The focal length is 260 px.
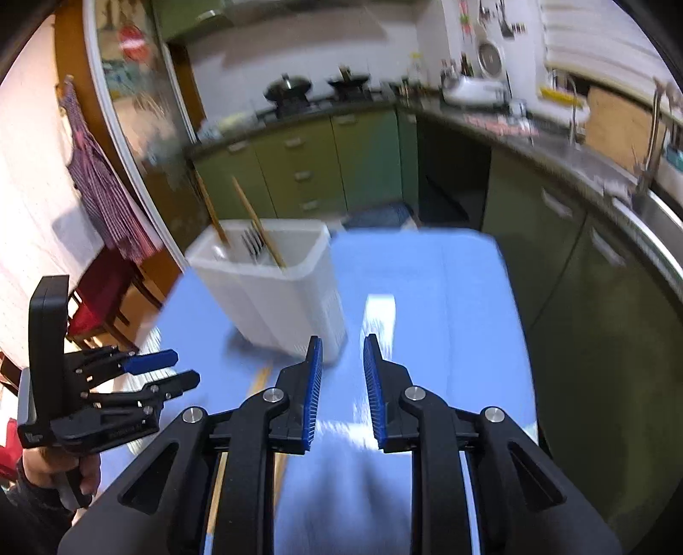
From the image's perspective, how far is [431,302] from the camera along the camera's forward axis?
34.3 cm

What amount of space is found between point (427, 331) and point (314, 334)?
0.478ft

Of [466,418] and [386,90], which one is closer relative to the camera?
[466,418]

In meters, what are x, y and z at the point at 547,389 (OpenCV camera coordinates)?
(0.674, 0.349, 0.596)

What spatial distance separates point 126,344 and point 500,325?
60.22 inches

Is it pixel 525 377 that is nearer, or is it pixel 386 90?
pixel 525 377

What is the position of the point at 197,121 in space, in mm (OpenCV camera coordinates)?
(-1007, -1132, 1409)

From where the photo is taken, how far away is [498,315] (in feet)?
0.999

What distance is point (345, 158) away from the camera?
149.9 cm

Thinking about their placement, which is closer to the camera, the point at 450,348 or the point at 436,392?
the point at 436,392

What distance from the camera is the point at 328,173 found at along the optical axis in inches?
61.11

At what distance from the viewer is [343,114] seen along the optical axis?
1291 millimetres

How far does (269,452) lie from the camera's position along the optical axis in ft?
0.199

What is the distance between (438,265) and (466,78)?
117.3 centimetres

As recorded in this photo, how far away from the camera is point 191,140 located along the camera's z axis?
53.42 inches

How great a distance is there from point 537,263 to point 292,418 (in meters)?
0.803

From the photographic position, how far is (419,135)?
3.762ft
